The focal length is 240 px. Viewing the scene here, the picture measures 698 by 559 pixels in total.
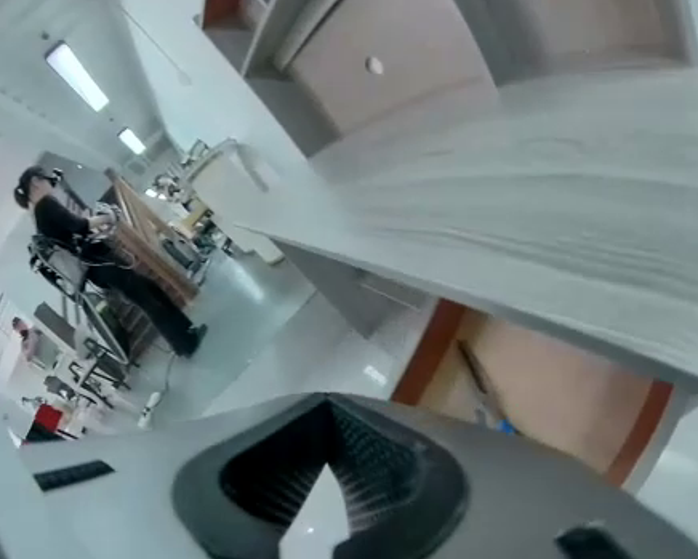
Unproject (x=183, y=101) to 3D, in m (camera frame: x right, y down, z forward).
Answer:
(-1.283, -1.420, 1.390)

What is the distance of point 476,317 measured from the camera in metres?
0.21

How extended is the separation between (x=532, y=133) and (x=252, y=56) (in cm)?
67.1

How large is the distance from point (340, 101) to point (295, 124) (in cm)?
15.5

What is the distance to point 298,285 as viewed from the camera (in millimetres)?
1096

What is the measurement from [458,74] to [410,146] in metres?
0.28

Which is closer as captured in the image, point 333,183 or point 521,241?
point 521,241

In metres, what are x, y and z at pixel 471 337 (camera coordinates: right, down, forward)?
(0.111, 0.052, 0.206)

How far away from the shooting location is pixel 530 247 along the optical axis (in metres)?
0.09

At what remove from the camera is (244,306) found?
1325 millimetres

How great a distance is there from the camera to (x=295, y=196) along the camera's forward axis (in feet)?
1.30

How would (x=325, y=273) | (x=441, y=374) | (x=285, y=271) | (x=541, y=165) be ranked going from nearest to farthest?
(x=541, y=165) → (x=441, y=374) → (x=325, y=273) → (x=285, y=271)

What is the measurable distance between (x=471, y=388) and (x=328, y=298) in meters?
0.67

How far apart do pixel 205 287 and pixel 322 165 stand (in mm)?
2245

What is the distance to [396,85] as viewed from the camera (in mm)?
448

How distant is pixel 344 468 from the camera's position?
0.09m

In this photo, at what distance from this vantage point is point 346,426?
0.09m

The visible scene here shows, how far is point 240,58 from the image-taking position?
0.51 metres

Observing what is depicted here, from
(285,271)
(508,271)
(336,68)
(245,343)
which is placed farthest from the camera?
(285,271)

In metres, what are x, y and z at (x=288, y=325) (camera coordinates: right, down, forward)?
(-0.234, 0.183, 0.917)

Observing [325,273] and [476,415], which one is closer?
[476,415]

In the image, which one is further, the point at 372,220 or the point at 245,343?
the point at 245,343

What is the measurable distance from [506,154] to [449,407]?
0.20 meters
